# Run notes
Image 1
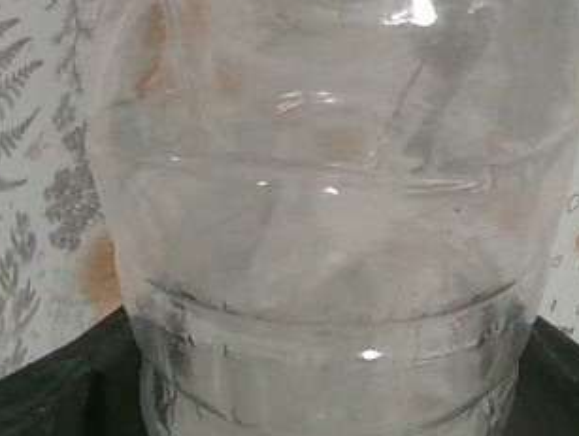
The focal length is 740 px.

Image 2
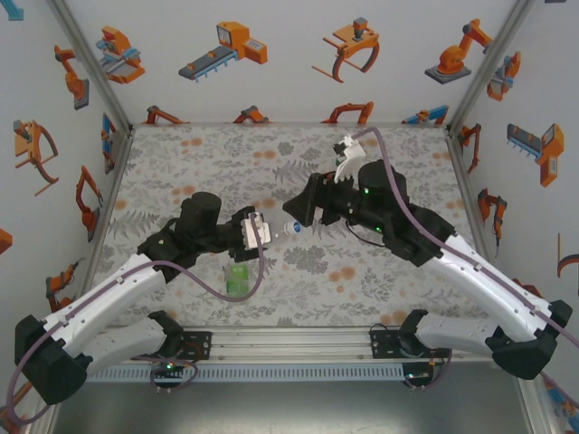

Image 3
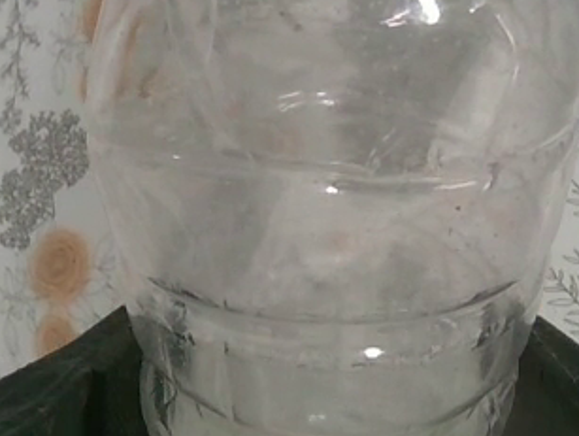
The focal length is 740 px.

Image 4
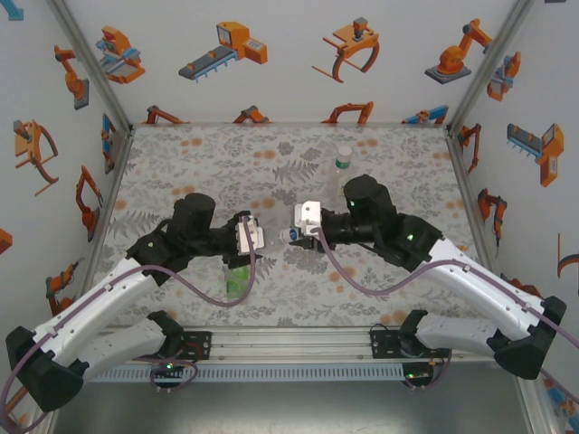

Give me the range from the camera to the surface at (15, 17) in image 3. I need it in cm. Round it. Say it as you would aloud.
Forty-six centimetres.

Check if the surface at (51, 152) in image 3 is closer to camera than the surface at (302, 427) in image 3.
No.

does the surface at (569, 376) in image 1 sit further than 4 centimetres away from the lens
Yes.

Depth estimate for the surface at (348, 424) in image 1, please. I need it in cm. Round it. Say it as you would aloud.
Eight centimetres.

